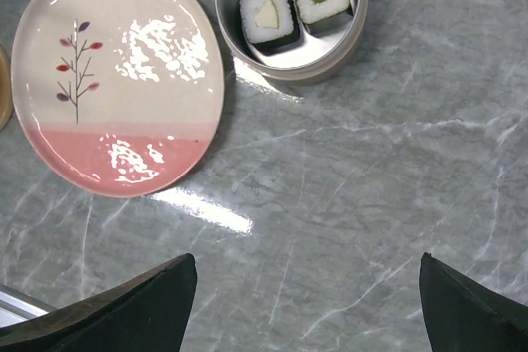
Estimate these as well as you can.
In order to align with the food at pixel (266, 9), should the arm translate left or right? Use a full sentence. With the gripper as reference, the food at pixel (266, 9) sits to the left.
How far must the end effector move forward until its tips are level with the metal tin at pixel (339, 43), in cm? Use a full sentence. The axial distance from the jaws to the metal tin at pixel (339, 43) is 20.1 centimetres.
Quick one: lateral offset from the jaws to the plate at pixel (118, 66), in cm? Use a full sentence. Laterally, the plate at pixel (118, 66) lies away from the gripper tips by 18.1 centimetres to the left.
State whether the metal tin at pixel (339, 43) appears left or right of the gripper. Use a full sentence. With the gripper as reference, the metal tin at pixel (339, 43) sits to the right.
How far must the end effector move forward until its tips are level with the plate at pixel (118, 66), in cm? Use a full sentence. The gripper's remaining advance to be level with the plate at pixel (118, 66) is 25.0 centimetres.
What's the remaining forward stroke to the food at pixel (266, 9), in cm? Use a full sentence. Along the tool axis, the food at pixel (266, 9) sits beyond the tool tip by 24.5 centimetres.
